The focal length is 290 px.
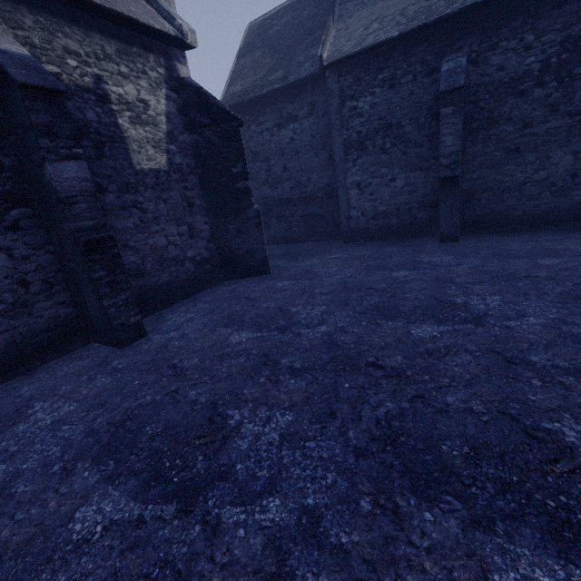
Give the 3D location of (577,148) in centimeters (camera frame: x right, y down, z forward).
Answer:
(866, -428, 876)

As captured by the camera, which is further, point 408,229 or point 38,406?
point 408,229

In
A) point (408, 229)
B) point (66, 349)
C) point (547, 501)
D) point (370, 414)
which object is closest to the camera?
point (547, 501)

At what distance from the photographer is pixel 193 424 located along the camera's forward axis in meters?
3.54

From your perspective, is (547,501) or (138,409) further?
(138,409)

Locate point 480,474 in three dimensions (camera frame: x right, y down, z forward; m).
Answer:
(1.59, 1.53, 2.42)

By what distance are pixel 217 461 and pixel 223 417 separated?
0.65 metres

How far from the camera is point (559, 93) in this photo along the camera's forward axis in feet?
28.1

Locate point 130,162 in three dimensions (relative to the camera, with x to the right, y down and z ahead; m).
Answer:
(-4.00, -3.20, 7.25)

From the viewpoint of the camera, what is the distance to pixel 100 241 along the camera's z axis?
18.3 ft

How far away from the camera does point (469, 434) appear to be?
2801mm

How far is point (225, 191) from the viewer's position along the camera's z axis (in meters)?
9.22

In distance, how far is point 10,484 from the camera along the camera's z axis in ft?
10.2

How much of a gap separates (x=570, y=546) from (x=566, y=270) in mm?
6322

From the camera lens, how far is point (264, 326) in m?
5.97

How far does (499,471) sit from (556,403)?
119 centimetres

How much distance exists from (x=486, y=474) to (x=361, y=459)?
3.31ft

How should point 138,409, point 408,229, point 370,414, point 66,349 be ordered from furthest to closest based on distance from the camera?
point 408,229 → point 66,349 → point 138,409 → point 370,414

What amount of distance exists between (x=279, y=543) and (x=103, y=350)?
5.50m

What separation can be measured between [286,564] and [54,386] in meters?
4.99

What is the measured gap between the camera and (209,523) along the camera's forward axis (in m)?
2.39

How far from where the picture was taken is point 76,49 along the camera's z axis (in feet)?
20.4

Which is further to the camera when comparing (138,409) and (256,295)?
(256,295)
